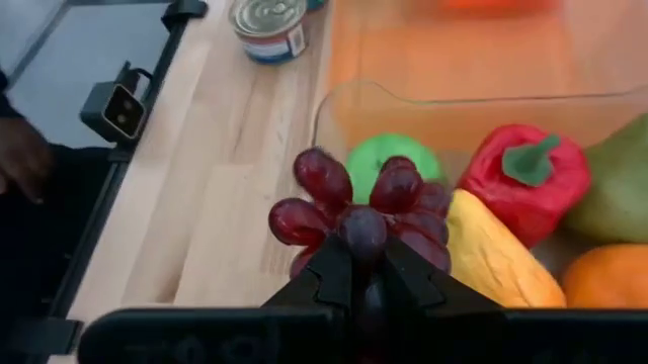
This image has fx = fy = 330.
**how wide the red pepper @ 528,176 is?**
0.062 meters

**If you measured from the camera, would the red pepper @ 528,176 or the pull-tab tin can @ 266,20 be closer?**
The red pepper

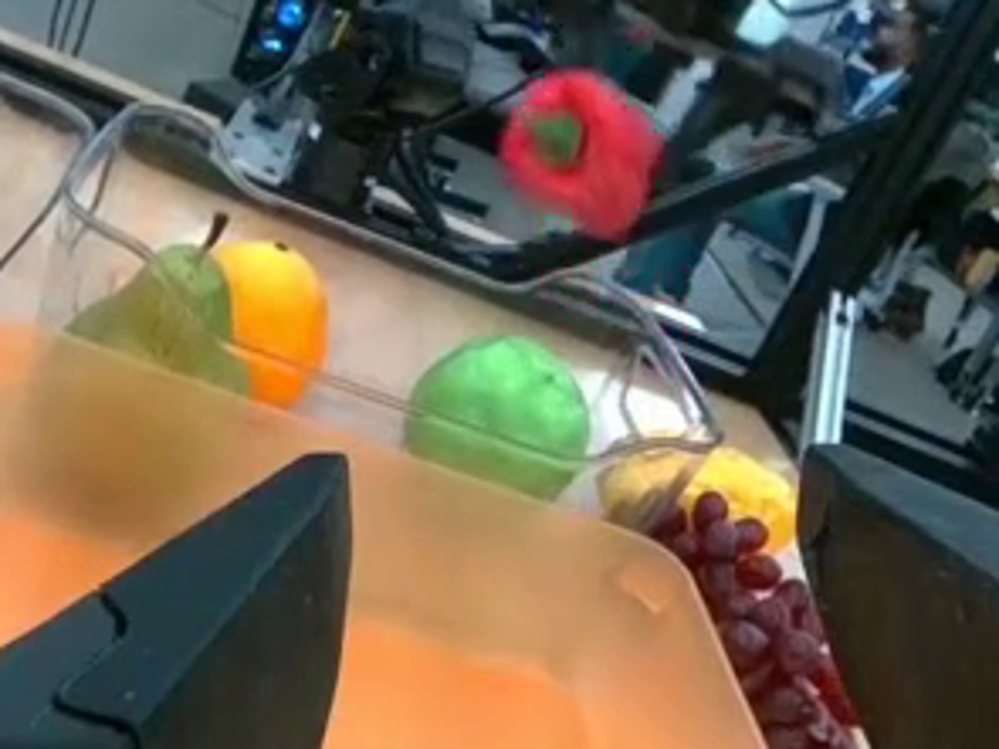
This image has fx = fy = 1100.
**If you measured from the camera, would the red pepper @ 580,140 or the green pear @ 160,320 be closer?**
The green pear

